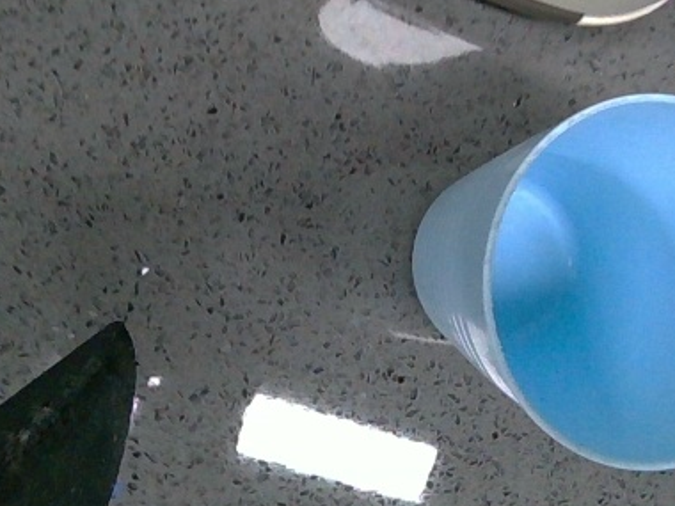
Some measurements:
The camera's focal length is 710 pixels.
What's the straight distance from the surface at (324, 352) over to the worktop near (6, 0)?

My estimate is 5.3 in.

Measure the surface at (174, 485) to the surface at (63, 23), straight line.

~5.3 in

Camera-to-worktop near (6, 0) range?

Approximately 7.7 in.

